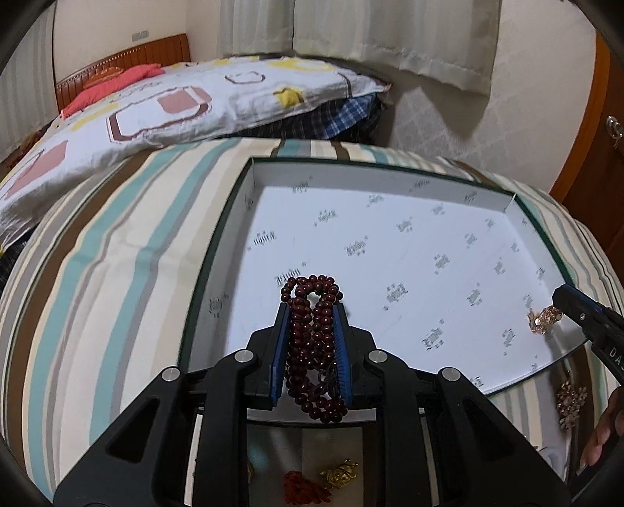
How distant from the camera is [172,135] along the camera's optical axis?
379 mm

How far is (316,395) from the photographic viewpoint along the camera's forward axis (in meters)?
0.090

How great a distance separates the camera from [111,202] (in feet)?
0.713

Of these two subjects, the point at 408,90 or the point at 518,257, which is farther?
the point at 408,90

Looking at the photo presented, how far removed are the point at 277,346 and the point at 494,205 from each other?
0.309 m

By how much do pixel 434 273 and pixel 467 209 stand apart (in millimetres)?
128

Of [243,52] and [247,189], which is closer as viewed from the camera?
[247,189]

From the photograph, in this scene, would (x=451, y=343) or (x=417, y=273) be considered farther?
(x=417, y=273)

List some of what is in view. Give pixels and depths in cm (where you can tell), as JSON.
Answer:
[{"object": "red tassel charm", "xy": [304, 484]}, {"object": "shallow white box", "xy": [250, 187], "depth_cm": 21.5}, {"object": "bunched dark red bead string", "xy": [313, 335]}, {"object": "small gold charm", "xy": [341, 470]}, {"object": "striped cloth", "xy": [117, 250], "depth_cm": 16.7}]

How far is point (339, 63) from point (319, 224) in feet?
3.108

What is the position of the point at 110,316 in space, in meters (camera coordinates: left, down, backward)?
(0.151, 0.049, -0.128)

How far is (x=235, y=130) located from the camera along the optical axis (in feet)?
1.567

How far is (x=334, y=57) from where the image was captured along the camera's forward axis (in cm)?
71.8

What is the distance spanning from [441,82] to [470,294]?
811 millimetres

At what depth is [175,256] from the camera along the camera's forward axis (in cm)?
16.9

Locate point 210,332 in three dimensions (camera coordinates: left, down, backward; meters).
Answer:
(0.057, 0.045, -0.121)

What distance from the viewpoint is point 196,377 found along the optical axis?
0.066 meters

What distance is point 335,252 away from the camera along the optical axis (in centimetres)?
18.3
